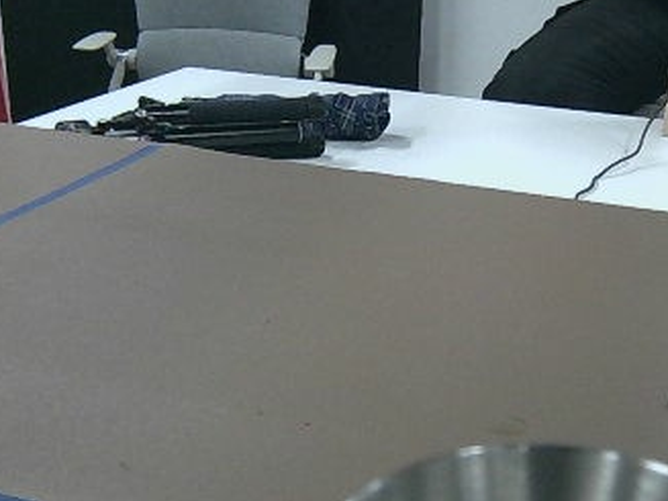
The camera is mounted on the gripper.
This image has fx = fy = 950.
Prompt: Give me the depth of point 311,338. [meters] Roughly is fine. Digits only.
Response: 0.45

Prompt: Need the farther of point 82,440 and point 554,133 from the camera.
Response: point 554,133

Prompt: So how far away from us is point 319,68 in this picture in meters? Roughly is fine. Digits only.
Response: 2.25

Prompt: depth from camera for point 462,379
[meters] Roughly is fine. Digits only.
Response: 0.41

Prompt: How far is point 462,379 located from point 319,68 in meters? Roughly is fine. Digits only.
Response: 1.90

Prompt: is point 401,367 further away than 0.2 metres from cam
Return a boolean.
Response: true

